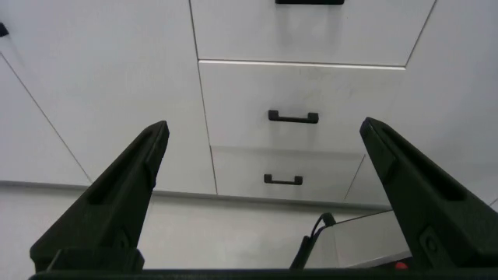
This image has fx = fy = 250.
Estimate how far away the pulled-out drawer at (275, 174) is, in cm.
64.6
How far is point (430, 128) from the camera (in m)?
0.52
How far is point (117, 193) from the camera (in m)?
0.08
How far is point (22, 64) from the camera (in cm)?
48.7
